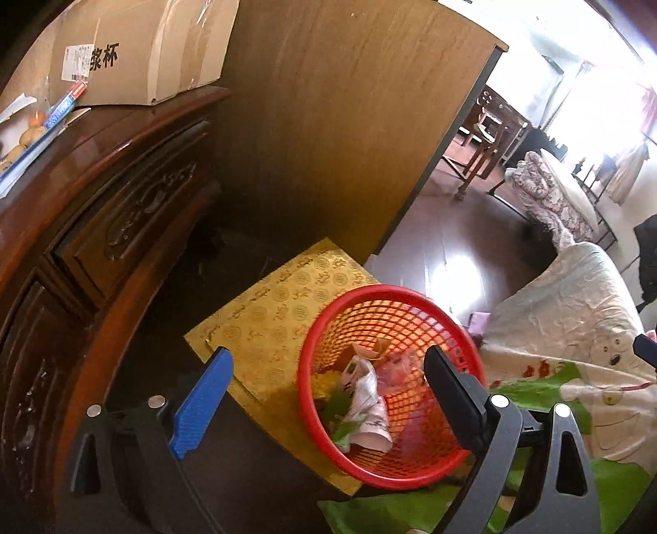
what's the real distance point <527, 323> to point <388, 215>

43.0 cm

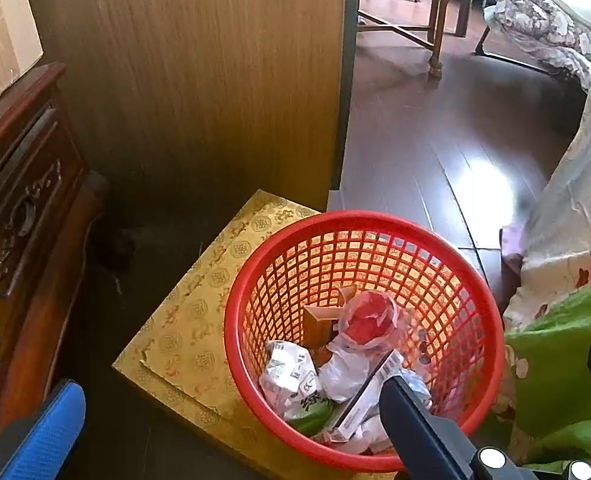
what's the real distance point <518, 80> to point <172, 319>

190.2 cm

